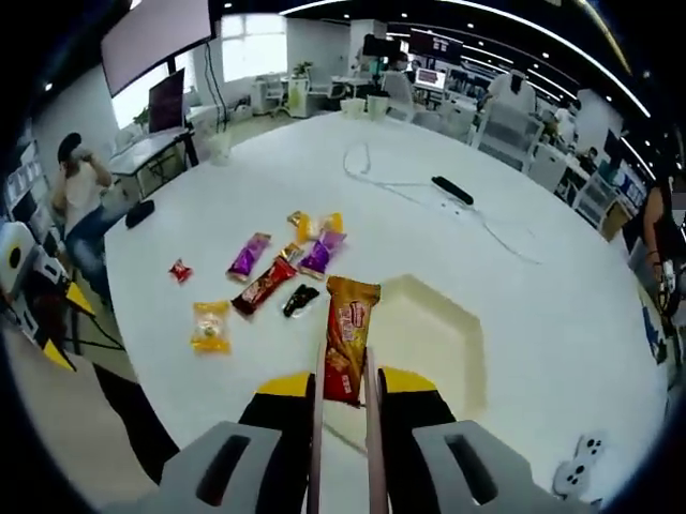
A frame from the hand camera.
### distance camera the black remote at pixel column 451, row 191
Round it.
about 46 cm

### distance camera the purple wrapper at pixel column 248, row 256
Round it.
about 31 cm

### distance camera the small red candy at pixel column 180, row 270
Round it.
about 29 cm

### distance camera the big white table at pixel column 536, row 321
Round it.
about 27 cm

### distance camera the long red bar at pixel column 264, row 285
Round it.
about 28 cm

